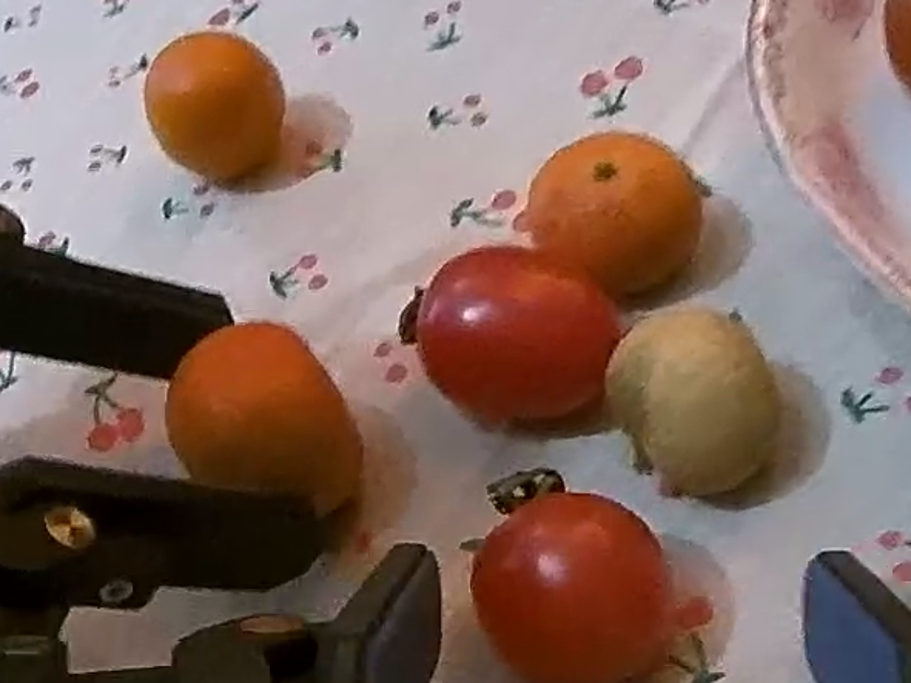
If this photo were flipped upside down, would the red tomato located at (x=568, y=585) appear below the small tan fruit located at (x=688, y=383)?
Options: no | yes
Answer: no
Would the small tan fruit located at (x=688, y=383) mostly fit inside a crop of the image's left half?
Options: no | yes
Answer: no
